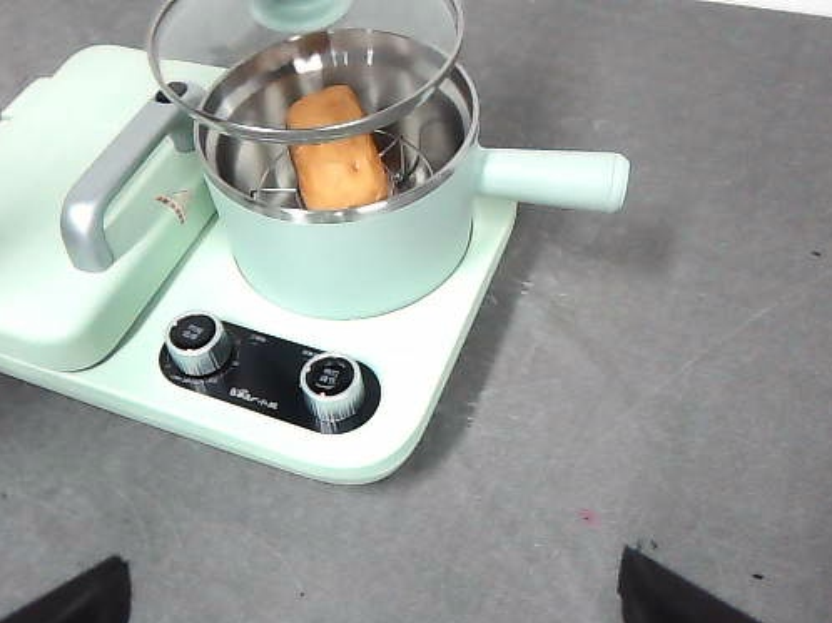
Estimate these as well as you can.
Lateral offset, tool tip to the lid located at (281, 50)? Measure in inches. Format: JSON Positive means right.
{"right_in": -2.1}
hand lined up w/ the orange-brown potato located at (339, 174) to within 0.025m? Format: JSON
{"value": false}
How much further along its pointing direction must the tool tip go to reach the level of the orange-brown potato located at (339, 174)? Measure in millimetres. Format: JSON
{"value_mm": 315}
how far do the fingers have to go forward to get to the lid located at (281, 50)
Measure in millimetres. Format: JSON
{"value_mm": 381}
